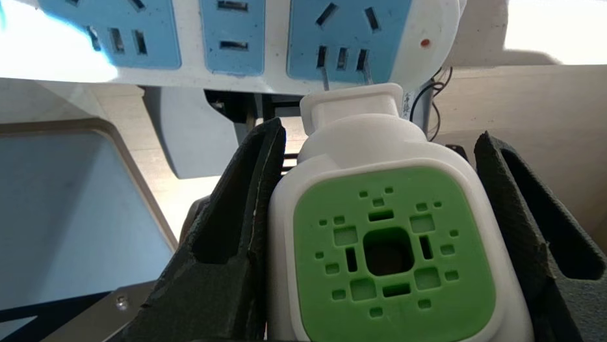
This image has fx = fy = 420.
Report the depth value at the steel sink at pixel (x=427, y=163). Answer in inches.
Can't see any steel sink
